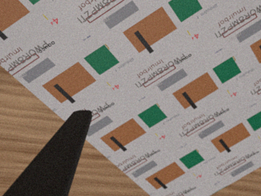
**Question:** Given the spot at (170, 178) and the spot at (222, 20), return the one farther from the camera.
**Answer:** spot at (170, 178)

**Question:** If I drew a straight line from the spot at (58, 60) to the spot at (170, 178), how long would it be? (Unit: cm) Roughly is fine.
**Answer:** 14

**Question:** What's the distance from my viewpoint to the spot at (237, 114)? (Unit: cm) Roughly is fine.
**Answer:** 28

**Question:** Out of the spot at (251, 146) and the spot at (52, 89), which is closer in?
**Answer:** spot at (52, 89)

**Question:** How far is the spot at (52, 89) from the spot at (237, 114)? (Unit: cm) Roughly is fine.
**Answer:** 13

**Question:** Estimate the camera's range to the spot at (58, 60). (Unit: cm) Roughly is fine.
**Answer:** 23

